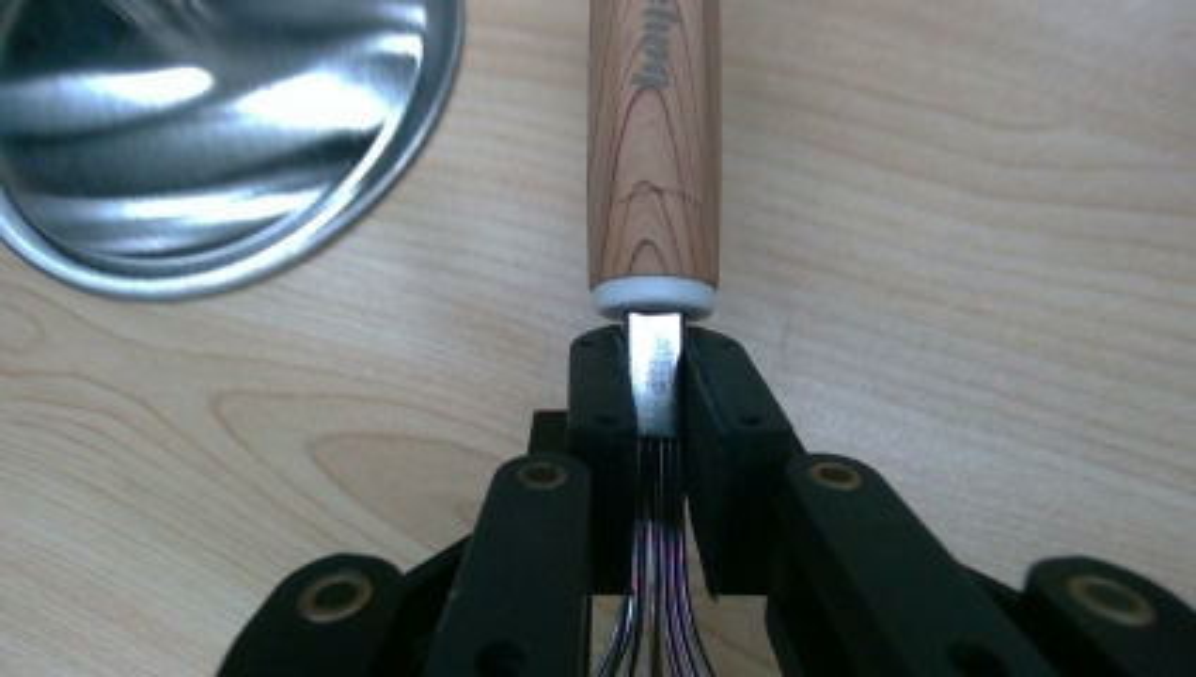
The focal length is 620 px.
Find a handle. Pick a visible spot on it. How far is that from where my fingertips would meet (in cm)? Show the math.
Where the fingertips would meet: pixel (645, 373), depth ≈ 11.2 cm
Handle: pixel (653, 35), depth ≈ 9.3 cm
Ahead = object depth - fingertip depth = 9.3 - 11.2 = -1.9 cm
Right of the fingertips ≈ 0.0 cm
Down from the fingertips ≈ -5.3 cm
Total distance = sqrt(ahead^2 + right^2 + down^2) = sqrt((-1.9)^2 + 0.0^2 + (-5.3)^2) = 5.6 cm
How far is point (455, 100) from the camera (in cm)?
16.0
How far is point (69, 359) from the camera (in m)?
0.153
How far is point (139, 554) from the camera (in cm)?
13.9
